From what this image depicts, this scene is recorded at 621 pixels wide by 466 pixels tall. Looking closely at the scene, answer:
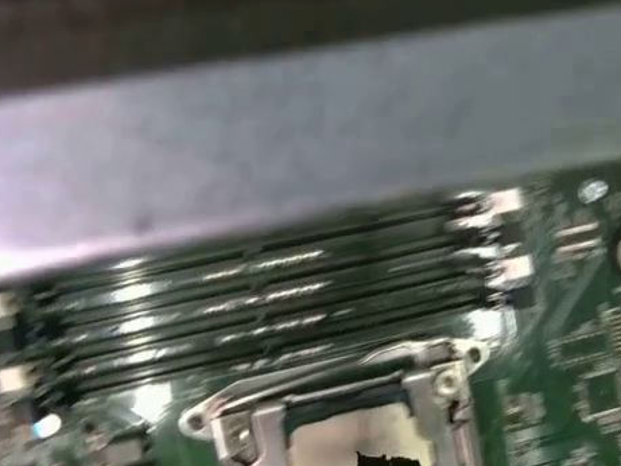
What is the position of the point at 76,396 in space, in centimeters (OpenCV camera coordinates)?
(-7.2, 5.0, 16.6)

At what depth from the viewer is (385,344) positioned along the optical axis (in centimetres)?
17.3

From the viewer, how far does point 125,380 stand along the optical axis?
0.169 metres

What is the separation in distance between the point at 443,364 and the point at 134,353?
0.099 meters

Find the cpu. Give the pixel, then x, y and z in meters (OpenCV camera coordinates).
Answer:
(336, 454), at (0.008, 0.071, 0.166)

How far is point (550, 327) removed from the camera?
0.588 ft

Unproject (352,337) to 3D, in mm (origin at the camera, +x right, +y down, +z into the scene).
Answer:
(14, 34, 172)

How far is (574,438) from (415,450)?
0.204ft

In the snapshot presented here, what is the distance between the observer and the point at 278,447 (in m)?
0.166

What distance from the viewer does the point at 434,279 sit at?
174 mm

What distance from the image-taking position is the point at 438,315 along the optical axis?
0.574ft

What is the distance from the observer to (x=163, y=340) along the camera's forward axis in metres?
0.169

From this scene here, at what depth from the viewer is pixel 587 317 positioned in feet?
0.592

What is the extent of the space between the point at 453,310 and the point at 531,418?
0.050 meters

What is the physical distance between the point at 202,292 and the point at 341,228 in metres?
0.048
